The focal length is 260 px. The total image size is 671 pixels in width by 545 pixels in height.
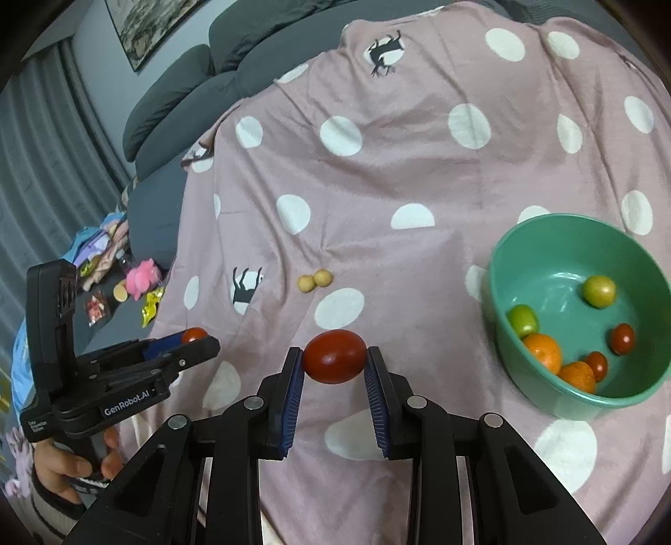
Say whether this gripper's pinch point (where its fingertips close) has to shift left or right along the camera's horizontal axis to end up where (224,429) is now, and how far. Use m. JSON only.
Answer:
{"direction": "left", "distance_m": 0.034}

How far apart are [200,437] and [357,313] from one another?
0.873 feet

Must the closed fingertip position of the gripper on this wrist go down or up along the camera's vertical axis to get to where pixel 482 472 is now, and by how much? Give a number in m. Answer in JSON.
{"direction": "down", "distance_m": 0.017}

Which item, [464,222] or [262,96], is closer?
[464,222]

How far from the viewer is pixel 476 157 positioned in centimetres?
31.1

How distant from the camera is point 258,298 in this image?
0.358m

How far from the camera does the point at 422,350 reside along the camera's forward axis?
23.9 centimetres

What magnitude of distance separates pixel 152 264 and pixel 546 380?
2.980ft

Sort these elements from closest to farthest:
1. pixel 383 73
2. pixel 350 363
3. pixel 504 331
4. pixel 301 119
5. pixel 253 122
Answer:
pixel 350 363, pixel 504 331, pixel 383 73, pixel 301 119, pixel 253 122

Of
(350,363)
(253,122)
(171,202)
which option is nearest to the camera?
(350,363)

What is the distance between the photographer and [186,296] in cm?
49.2

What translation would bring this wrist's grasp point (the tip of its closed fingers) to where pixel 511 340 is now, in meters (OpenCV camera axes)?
(0.114, -0.002, 0.008)

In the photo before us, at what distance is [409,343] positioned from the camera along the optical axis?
253mm

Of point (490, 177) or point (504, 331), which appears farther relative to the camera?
point (490, 177)

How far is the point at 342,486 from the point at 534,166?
0.488 metres

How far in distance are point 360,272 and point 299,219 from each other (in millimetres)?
135

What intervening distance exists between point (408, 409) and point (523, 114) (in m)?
0.438

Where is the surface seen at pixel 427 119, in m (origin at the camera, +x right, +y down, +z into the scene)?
(0.136, -0.246, 0.303)

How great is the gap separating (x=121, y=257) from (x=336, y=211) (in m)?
0.841

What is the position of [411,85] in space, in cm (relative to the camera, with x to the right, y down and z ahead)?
(11.3, -29.8, 28.3)

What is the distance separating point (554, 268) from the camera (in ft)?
0.690

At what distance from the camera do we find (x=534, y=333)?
0.167m

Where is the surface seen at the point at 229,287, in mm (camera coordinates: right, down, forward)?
(-179, 0, 416)

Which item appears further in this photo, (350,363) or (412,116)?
(412,116)

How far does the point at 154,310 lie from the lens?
1.760ft

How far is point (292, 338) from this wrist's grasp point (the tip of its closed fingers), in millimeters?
208

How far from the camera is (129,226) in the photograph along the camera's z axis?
2.522ft
